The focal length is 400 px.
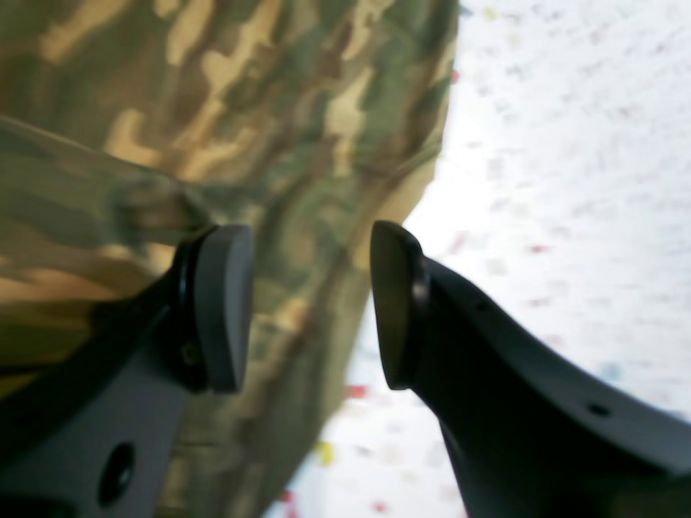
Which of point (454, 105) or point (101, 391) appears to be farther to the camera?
point (454, 105)

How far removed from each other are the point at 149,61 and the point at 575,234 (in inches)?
12.19

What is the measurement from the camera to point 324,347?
0.20m

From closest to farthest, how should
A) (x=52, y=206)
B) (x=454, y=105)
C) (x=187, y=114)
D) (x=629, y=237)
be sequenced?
1. (x=52, y=206)
2. (x=187, y=114)
3. (x=454, y=105)
4. (x=629, y=237)

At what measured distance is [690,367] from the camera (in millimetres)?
369

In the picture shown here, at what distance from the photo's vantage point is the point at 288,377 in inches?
7.37

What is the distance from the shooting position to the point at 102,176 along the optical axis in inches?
4.63

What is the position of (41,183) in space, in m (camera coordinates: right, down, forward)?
(-0.090, -0.022, 0.108)

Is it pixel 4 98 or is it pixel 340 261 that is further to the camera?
pixel 340 261

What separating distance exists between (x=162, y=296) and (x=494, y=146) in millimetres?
258

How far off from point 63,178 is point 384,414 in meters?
0.18

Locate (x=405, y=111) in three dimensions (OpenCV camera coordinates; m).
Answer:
(0.034, -0.086, 0.235)

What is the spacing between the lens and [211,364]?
83 mm

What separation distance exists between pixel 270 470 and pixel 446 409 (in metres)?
0.13

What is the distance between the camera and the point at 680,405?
0.35 metres

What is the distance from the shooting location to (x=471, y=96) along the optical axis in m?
0.27

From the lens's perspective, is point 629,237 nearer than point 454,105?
No

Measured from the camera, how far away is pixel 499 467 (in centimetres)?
6.8

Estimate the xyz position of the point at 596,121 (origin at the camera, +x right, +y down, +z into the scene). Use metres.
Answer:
(0.208, -0.115, 0.352)

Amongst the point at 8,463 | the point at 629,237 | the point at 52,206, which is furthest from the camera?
the point at 629,237

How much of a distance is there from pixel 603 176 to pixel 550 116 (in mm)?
77

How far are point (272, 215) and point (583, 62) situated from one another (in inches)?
12.41

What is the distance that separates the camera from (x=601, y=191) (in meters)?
0.34
